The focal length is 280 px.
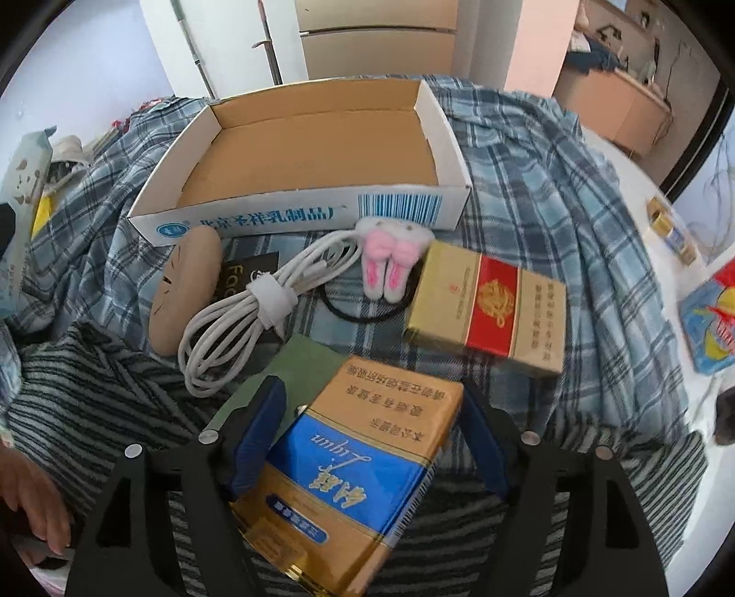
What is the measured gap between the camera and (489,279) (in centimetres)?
13.9

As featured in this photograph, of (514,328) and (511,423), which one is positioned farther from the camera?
(514,328)

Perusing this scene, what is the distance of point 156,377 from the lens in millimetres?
127

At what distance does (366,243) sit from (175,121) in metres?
0.37

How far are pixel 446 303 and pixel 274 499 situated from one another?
0.11m

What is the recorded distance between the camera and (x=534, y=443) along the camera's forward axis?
0.07 metres

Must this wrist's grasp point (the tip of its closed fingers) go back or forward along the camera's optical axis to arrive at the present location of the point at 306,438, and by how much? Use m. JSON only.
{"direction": "back", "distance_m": 0.042}

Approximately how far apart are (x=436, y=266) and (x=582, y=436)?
0.385 feet

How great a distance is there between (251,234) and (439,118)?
0.558 feet

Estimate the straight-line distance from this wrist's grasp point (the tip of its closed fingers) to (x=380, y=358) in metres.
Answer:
0.02

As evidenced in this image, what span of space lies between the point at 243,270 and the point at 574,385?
210 mm

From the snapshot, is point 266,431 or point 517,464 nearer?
point 517,464

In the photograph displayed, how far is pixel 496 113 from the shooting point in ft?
0.75

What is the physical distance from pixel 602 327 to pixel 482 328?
9.8 centimetres

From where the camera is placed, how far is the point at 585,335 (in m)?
0.14

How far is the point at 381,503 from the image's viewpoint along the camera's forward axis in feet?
0.22

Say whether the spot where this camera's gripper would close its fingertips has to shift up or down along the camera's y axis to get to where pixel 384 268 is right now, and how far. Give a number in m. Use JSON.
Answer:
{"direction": "up", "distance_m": 0.057}

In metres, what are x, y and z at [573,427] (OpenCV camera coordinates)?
(0.104, 0.061, 0.105)

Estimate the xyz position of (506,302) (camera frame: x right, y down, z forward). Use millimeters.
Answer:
(72, -2, 133)

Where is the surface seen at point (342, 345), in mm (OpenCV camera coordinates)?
(-13, 21, 152)

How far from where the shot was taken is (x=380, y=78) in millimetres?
219

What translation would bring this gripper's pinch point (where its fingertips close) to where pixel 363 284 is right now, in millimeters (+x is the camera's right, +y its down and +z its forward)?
(-3, -49, 33)

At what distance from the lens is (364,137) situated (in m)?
0.23

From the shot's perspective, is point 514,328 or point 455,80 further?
point 455,80

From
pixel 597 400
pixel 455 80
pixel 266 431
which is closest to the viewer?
pixel 266 431

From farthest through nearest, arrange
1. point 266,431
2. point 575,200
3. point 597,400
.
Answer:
point 575,200 → point 597,400 → point 266,431

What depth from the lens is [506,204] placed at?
19.2 centimetres
